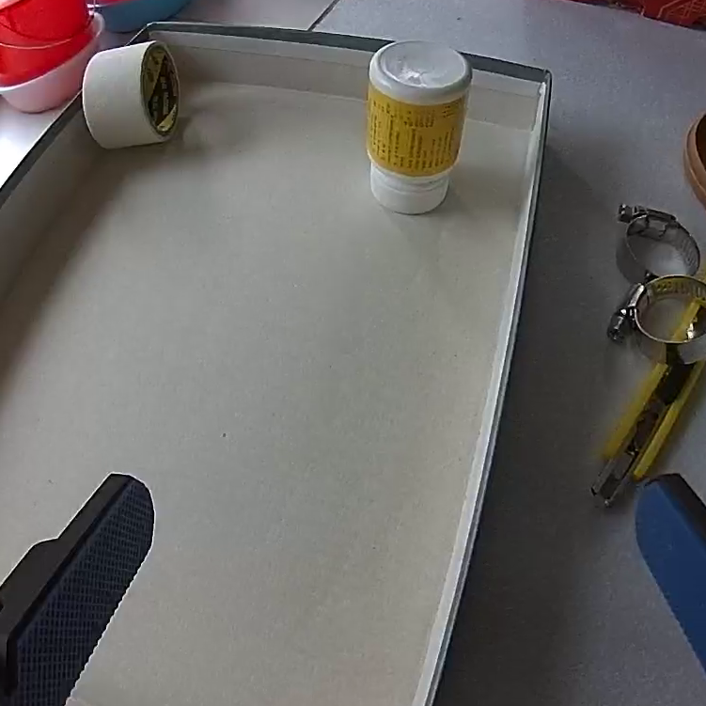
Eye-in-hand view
gripper opening for the white bottle located at (415, 100) ... 33 millimetres.
spatial distance the tray located at (207, 316) to the white bottle located at (415, 100) ... 105 millimetres.
